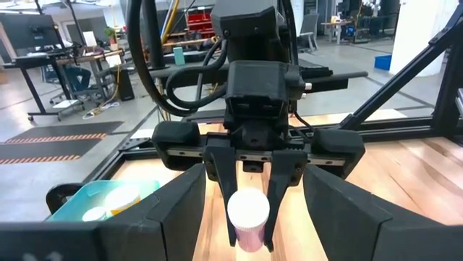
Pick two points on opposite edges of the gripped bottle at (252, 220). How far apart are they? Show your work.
True size ≈ 2.2 cm
Edges: (230, 220), (266, 220)
Apparent size = 266 − 230 = 36 px
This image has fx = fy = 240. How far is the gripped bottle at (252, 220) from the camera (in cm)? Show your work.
Distance from the camera = focal length × true size / apparent size = 240 × 2.2 / 36 = 14.7 cm
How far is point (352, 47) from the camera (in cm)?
519.9
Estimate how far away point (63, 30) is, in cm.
362.8
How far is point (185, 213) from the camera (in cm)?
7.5
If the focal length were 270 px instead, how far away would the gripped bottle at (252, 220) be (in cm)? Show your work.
Distance from the camera = focal length × true size / apparent size = 270 × 2.2 / 36 = 16.5 cm
